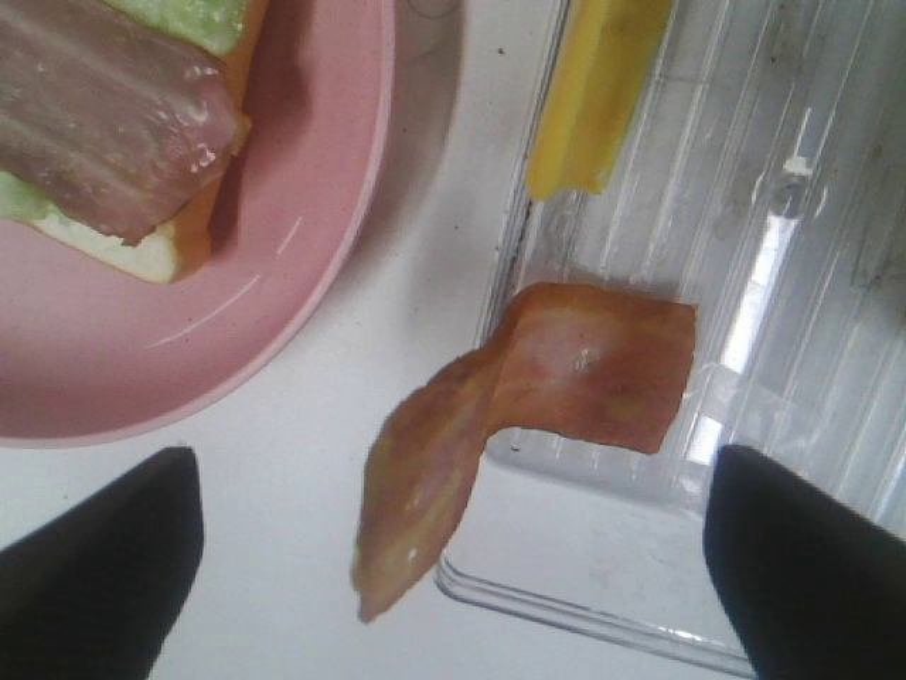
Prompt: If you counted objects on each side of the photo's vertical midline, which side's count, left or right, would include the white bread slice at <174, 251>?
Response: left

Prompt: Compared with the sandwich at <123, 126>, does the white bread slice at <174, 251> have more room between it and the photo's top edge?
Response: yes

Prompt: After a vertical flip of this frame, where would the sandwich at <123, 126> appear: right or left?
Response: left

